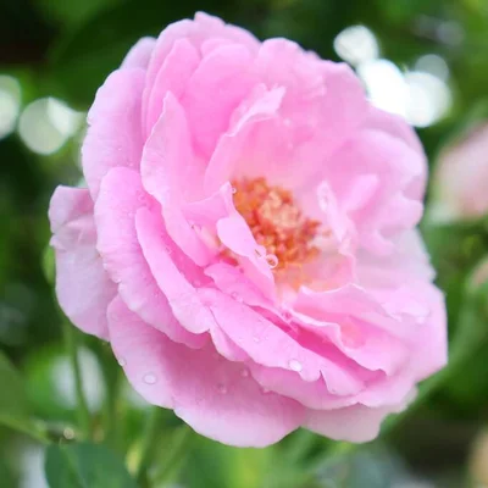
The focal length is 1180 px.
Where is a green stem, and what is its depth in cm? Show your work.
Position in the image: (77, 380)
Endpoints: (67, 321), (87, 437)
Span in the image = sqrt((87 - 67)^2 + (437 - 321)^2) = 118 px
Actual span ≈ 2.3 cm
Depth = focal length * actual span / span in the image = 1180 * 2.3 / 118 = 23.0 cm
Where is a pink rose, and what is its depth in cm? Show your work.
Position in the image: (250, 240)
Endpoints: (140, 43), (364, 438)
Span in the image = sqrt((364 - 140)^2 + (438 - 43)^2) = 454 px
Actual span ≈ 7.9 cm
Depth = focal length * actual span / span in the image = 1180 * 7.9 / 454 = 20.5 cm
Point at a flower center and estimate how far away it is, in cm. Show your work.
Position in the image: (277, 222)
Endpoints: (242, 181), (309, 260)
Span in the image = sqrt((309 - 242)^2 + (260 - 181)^2) = 104 px
Actual span ≈ 2.0 cm
Depth = focal length * actual span / span in the image = 1180 * 2.0 / 104 = 22.7 cm
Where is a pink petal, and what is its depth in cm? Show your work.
Position in the image: (199, 386)
Endpoints: (111, 332), (284, 434)
Span in the image = sqrt((284 - 111)^2 + (434 - 332)^2) = 201 px
Actual span ≈ 3.3 cm
Depth = focal length * actual span / span in the image = 1180 * 3.3 / 201 = 19.4 cm
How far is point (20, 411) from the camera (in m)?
0.23
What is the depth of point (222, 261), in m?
0.20
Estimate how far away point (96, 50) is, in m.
0.31
